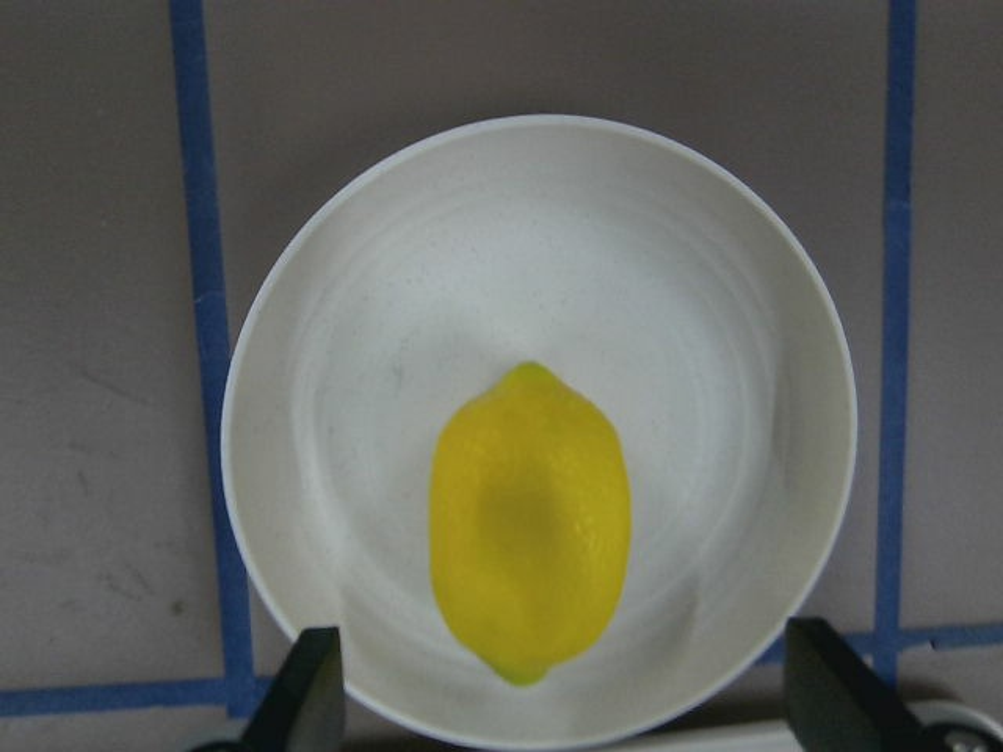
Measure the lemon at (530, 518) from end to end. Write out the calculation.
True span ~ 9.6 cm
Opposite edges: (530, 362), (530, 683)
Span in pixels = 683 - 362 = 321 px
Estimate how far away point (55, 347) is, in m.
0.233
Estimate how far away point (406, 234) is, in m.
0.228
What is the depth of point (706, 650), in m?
0.246
